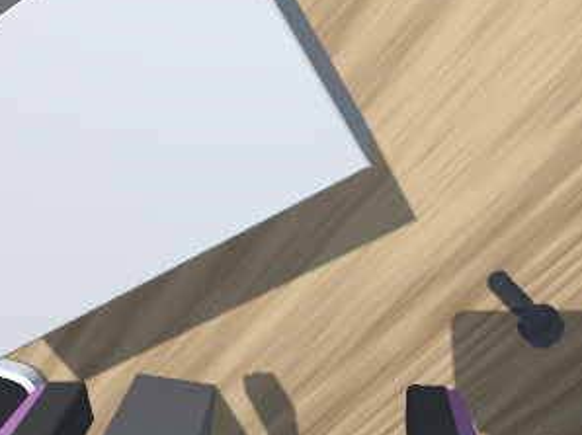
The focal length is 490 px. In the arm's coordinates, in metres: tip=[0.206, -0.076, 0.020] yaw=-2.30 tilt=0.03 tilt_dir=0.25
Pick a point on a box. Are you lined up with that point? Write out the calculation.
Box: pixel (88, 141)
Where the gripper would land: (286, 247)
Error right in the image ≈ -0.040 m
Error up in the image ≈ 0.053 m
Image right, in the arm's axes = (cos(yaw), sin(yaw)) = (cos(-2.30), sin(-2.30)) = (-0.666, -0.746)
Image up, in the arm's axes = (-sin(yaw), cos(yaw)) = (0.746, -0.666)
Move = error right * image right + error up * image up = -0.040 * (-0.666, -0.746) + 0.053 * (0.746, -0.666) = (0.066, -0.005) m
New position = tip + move = (0.206, -0.076) + (0.066, -0.005) = (0.272, -0.081) m
Distance to move = sqrt(0.066^2 + (-0.005)^2) = 0.066 m
Lined up (within 0.02 m)? 0.066 >= 0.02, so no
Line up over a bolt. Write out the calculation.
Bolt: pixel (538, 320)
Where the gripper would land: (286, 247)
Error right in the image ≈ 0.087 m
Error up in the image ≈ -0.021 m
Image right, in the arm's axes = (cos(yaw), sin(yaw)) = (cos(-2.30), sin(-2.30)) = (-0.666, -0.746)
Image up, in the arm's axes = (-sin(yaw), cos(yaw)) = (0.746, -0.666)
Move = error right * image right + error up * image up = 0.087 * (-0.666, -0.746) + (-0.021) * (0.746, -0.666) = (-0.074, -0.051) m
New position = tip + move = (0.206, -0.076) + (-0.074, -0.051) = (0.132, -0.127) m
Distance to move = sqrt((-0.074)^2 + (-0.051)^2) = 0.090 m
Lined up already (within 0.02 m)? 0.090 >= 0.02, so no
